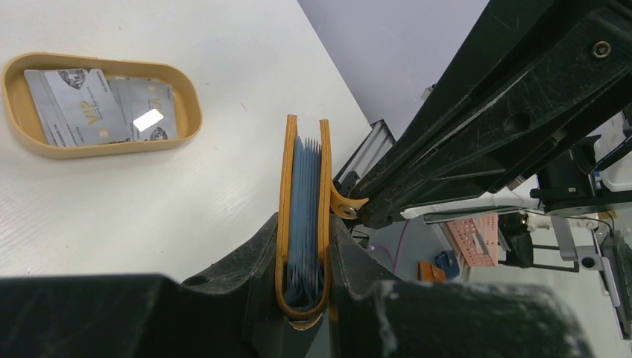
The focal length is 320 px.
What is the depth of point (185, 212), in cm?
42.7
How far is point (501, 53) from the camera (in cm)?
13.0
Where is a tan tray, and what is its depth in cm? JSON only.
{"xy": [24, 124], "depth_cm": 31.8}
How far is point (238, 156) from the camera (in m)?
0.505
